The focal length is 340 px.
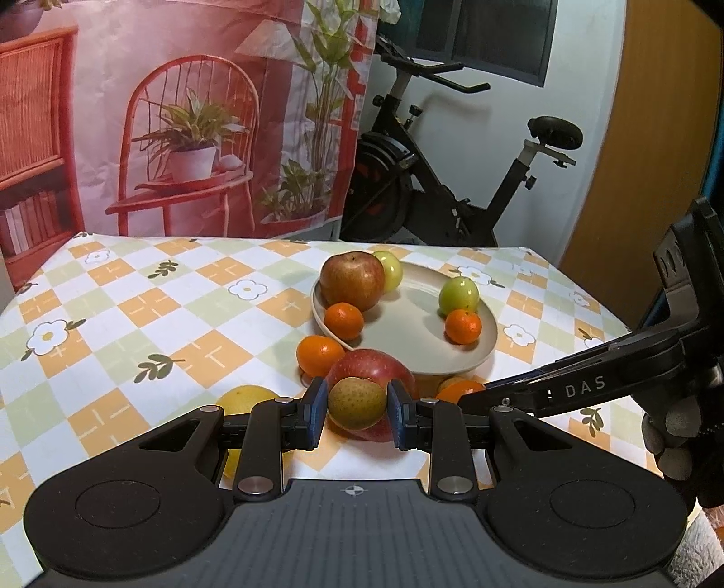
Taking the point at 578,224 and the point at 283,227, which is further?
the point at 283,227

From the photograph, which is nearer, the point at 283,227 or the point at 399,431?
the point at 399,431

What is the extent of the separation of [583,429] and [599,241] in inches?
28.10

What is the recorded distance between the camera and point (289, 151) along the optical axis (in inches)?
39.84

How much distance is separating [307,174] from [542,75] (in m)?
1.114

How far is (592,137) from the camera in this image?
101.5 centimetres

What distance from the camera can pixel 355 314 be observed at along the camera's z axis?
0.311 m

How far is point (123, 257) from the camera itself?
15.18 inches

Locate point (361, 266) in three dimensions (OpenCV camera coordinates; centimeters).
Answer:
(0.6, -3.8, 32.7)

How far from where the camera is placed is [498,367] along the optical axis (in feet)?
1.058

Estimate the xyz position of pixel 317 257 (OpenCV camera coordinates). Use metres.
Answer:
(-0.051, -0.068, 0.464)

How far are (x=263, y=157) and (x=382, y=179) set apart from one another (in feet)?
1.831

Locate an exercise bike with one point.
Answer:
[473,221]

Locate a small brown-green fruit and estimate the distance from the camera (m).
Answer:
(356, 400), 0.151 m

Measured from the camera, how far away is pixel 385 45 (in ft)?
3.482

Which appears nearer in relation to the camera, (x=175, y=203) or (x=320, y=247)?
(x=320, y=247)

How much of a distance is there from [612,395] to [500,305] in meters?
0.319

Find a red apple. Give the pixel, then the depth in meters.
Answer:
(362, 364), 0.219 meters

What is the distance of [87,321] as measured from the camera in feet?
0.890

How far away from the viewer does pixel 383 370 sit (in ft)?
0.705
